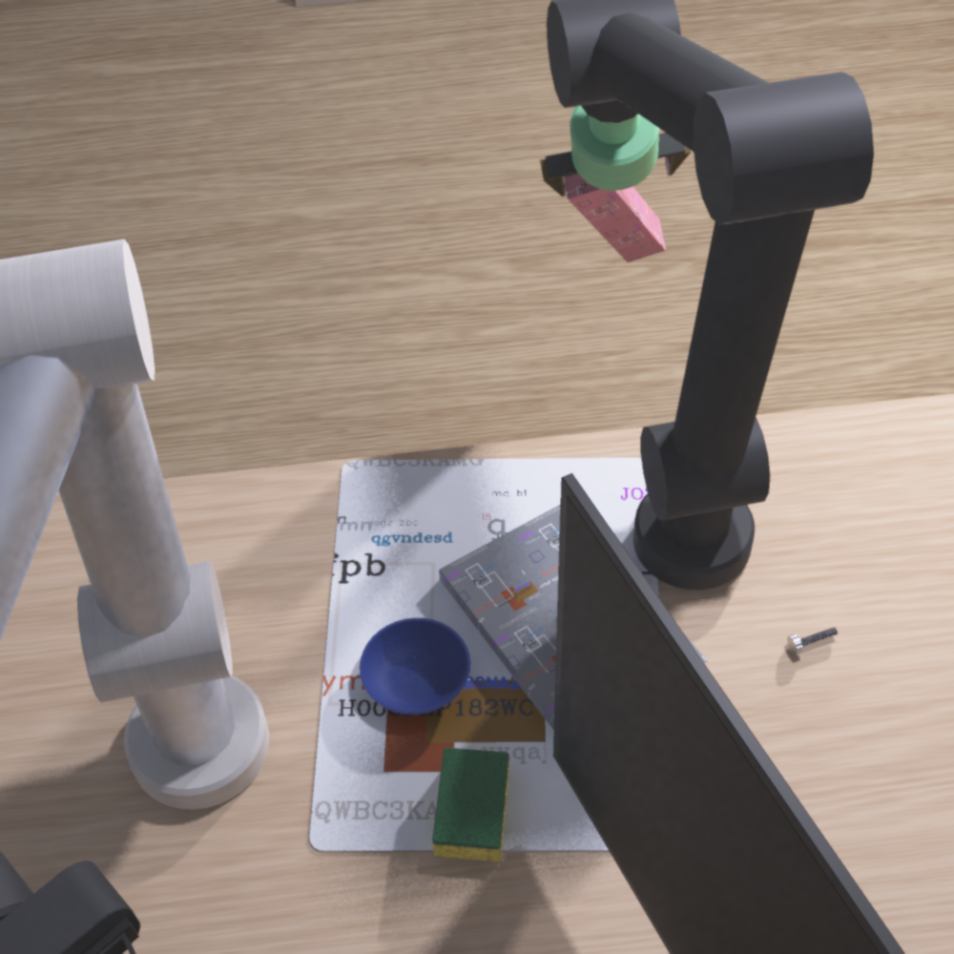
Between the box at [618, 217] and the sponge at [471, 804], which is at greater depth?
The box.
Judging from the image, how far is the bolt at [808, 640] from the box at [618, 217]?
Approximately 0.48m.
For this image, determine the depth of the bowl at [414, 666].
Approximately 1.33m.
